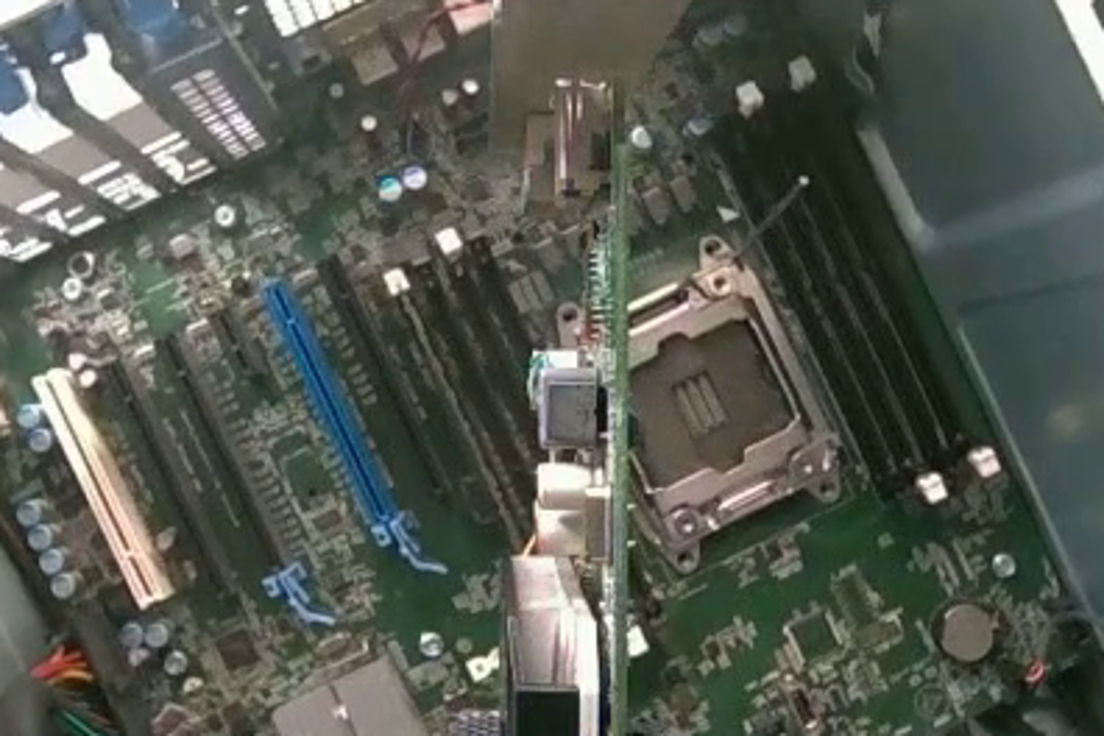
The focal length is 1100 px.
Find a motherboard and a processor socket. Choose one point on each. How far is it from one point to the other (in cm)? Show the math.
Motherboard: pixel (266, 391), depth ≈ 38.1 cm
Processor socket: pixel (737, 439), depth ≈ 38.4 cm
Difference across the image ≈ 16.5 cm
Depth difference = 38.4 - 38.1 = 0.3 cm
Straight-line distance = √(difference across the image² + depth difference²) = √(16.5² + 0.3²) = 16.5 cm
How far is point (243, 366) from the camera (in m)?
0.373
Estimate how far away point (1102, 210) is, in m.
0.275
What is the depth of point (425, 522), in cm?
38.1
